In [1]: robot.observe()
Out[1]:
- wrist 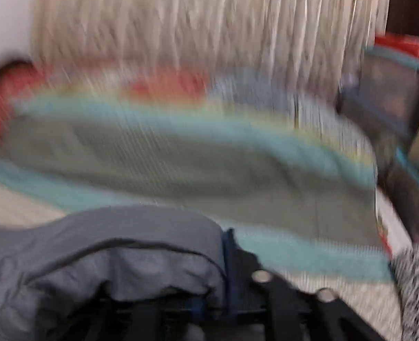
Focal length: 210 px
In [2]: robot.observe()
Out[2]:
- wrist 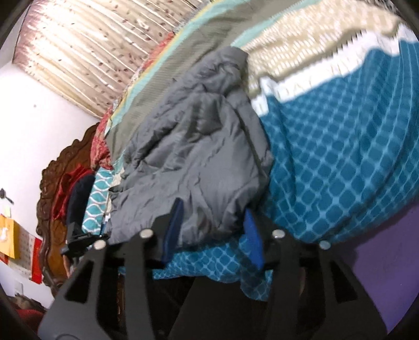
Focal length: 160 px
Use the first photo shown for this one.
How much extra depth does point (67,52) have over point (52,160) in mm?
475 mm
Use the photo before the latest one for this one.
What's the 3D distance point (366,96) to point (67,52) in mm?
1807 mm
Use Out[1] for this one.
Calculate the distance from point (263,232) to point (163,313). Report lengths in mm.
422 mm
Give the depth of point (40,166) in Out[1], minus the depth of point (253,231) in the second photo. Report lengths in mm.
444 mm
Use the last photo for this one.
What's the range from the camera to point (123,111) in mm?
886 mm
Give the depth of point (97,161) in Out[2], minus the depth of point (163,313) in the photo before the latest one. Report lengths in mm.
907 mm
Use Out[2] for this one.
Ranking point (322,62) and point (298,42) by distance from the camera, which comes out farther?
Point (298,42)
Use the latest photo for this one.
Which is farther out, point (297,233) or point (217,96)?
Point (217,96)
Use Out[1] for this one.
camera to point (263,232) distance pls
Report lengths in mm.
452 mm
